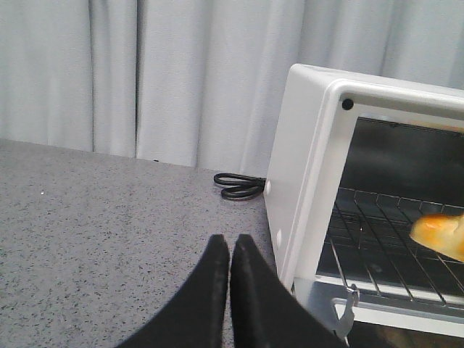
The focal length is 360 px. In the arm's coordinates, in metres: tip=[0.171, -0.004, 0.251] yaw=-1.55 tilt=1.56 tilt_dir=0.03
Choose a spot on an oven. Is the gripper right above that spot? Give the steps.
Oven: at (304, 182)
Spot straight below the gripper: below the image
Error right in the image ≈ 0.061 m
Error up in the image ≈ 0.158 m
Image right, in the arm's axes = (cos(yaw), sin(yaw)) = (cos(-1.55), sin(-1.55)) = (0.021, -1.000)
Image up, in the arm's axes = (-sin(yaw), cos(yaw)) = (1.000, 0.021)
Move = error right × image right + error up × image up = 0.061 × (0.021, -1.000) + 0.158 × (1.000, 0.021) = (0.159, -0.058) m
Goal = tip + move = (0.171, -0.004) + (0.159, -0.058) = (0.330, -0.062) m
Distance to move = √(0.159² + (-0.058)²) = 0.169 m
Lined up (within 0.02 m)? 0.169 ≥ 0.02, so no
